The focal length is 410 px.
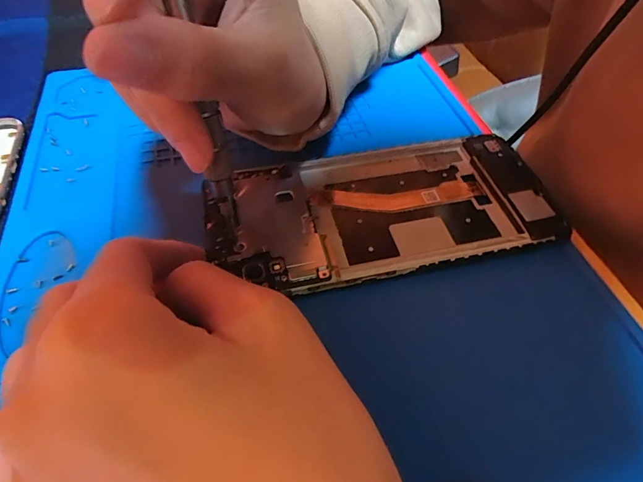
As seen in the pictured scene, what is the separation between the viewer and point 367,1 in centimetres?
20.3

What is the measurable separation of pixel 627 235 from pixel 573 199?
4.7cm

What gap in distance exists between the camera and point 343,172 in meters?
0.193

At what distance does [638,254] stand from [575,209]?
55 mm

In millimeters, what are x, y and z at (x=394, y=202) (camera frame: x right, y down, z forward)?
(33, -17, 182)

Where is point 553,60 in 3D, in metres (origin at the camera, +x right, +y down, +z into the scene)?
(0.183, -0.143, 0.320)

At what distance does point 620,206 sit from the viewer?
24.1 centimetres

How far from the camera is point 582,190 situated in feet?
0.876

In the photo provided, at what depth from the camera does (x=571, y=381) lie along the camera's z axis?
0.446ft

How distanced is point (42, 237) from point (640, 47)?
0.308 metres

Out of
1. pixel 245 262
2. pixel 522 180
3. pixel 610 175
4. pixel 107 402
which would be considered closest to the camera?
pixel 107 402

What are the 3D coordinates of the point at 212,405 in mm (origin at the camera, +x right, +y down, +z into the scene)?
(-21, 32, 80)

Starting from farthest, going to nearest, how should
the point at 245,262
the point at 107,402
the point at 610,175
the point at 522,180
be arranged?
the point at 610,175, the point at 522,180, the point at 245,262, the point at 107,402

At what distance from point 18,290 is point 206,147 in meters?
0.096

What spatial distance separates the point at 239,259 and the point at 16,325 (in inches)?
3.20

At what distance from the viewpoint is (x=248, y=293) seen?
0.355 ft

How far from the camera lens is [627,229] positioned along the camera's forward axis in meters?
0.235

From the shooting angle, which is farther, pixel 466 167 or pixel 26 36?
pixel 26 36

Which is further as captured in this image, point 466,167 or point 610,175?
point 610,175

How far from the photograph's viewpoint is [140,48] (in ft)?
0.287

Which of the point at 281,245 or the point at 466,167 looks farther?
the point at 466,167

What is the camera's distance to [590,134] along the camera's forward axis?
0.846 ft

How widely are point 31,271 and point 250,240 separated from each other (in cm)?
8.6
